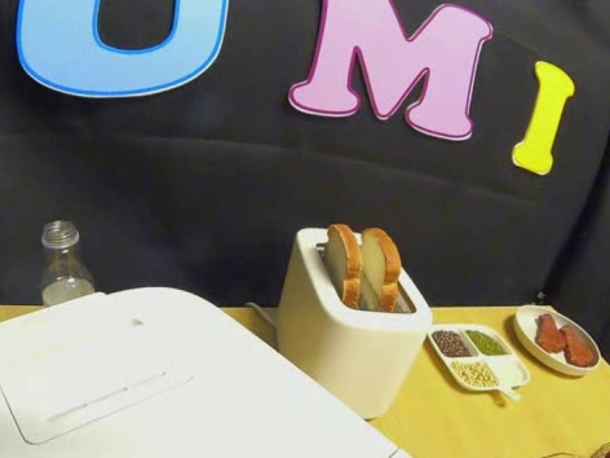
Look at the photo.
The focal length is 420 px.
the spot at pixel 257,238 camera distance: 0.651 m
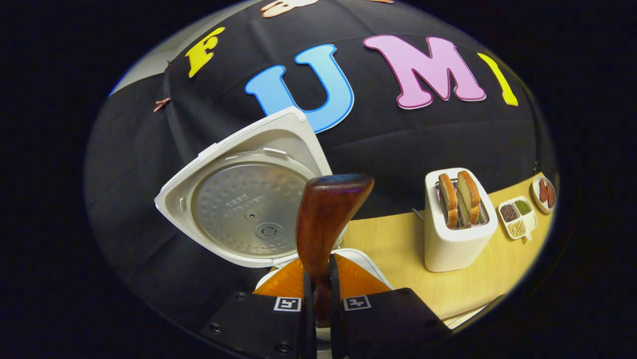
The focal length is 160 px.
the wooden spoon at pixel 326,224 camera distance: 0.071 m
